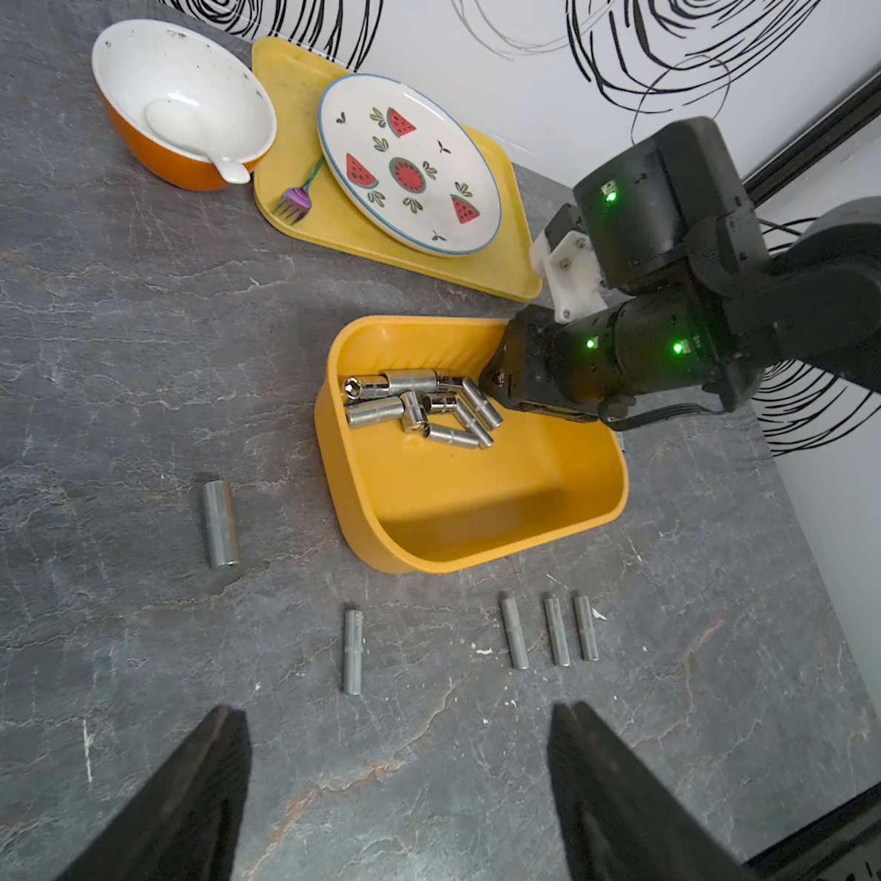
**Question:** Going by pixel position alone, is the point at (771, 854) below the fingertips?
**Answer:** Yes.

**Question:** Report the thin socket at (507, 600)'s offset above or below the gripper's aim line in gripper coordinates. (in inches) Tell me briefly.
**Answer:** You'd move 6.9 in down.

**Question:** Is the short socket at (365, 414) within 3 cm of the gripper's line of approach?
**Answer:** No

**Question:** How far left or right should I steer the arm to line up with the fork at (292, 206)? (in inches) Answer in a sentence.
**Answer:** I need to move sideways to line up with the fork at (292, 206), and the move is 3.4 in left.

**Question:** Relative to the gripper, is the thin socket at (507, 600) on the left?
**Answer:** No

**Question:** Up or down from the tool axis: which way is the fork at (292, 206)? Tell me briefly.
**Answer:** It's up in the gripper's frame.

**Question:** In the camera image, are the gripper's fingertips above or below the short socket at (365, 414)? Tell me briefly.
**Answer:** In the camera image, the gripper's fingertips are below the short socket at (365, 414).

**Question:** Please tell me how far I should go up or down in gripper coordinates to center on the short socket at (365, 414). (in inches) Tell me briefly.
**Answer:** It's 2.1 in down.

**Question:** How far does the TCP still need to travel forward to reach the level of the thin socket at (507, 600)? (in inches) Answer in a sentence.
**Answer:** The remaining forward travel before the fingers are even with the thin socket at (507, 600) is 8.6 in.

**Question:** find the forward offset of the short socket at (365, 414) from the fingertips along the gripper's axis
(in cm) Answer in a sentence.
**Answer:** In the gripper's forward direction, the gap from the tips to the short socket at (365, 414) measures 26.7 cm.

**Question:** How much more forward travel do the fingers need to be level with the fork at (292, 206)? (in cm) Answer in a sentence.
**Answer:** The gripper's remaining advance to be level with the fork at (292, 206) is 39.1 cm.

